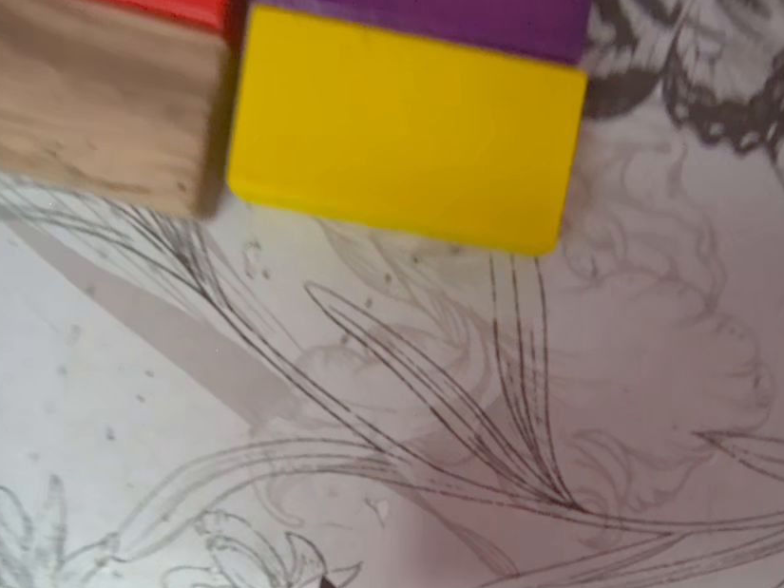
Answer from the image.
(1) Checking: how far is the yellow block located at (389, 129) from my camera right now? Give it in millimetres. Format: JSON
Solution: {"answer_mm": 114}
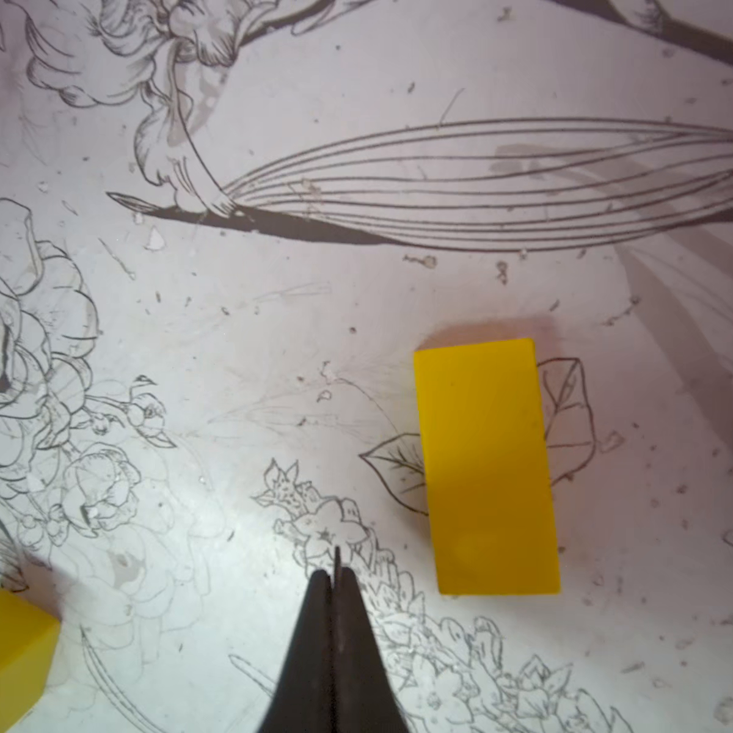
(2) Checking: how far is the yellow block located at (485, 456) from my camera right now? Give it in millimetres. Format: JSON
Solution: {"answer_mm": 105}
